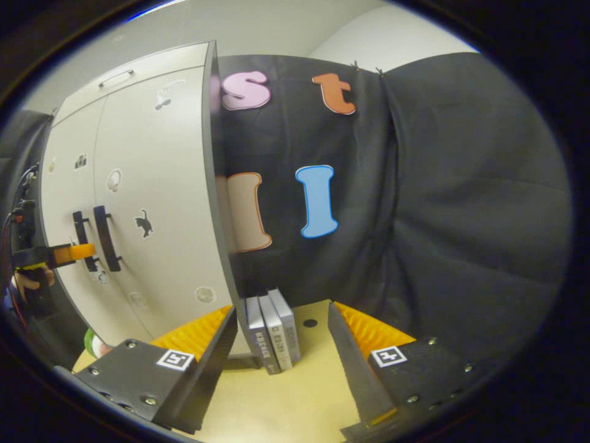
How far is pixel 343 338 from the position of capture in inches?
3.95

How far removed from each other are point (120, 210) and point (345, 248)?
78.2cm

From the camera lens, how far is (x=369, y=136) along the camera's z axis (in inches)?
29.07

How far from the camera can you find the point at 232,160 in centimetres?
61.9

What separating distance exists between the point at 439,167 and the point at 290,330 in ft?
2.710

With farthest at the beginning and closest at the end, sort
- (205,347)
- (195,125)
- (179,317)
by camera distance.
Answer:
(179,317), (195,125), (205,347)

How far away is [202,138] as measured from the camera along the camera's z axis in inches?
11.42

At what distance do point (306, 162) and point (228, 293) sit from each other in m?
0.563

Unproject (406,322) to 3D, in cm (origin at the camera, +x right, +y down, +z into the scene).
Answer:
(59.1, 58.2, 77.9)

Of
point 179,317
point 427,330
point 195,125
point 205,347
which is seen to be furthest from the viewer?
point 427,330

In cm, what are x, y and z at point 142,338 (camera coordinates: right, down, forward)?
(-37.4, 33.4, 29.7)

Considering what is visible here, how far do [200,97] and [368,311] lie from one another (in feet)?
3.977

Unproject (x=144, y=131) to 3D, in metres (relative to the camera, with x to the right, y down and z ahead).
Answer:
(-0.274, -0.193, 0.252)

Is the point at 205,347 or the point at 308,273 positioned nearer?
the point at 205,347

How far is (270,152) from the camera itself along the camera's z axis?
0.655 meters

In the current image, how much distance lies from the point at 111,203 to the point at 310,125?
0.700m

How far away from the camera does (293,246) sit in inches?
29.46

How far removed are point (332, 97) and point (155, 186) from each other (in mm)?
785

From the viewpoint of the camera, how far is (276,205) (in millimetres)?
698

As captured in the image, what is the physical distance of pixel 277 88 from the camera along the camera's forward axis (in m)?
0.623

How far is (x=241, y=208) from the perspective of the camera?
2.148 ft

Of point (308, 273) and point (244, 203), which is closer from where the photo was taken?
point (244, 203)

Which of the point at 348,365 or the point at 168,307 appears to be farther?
the point at 168,307
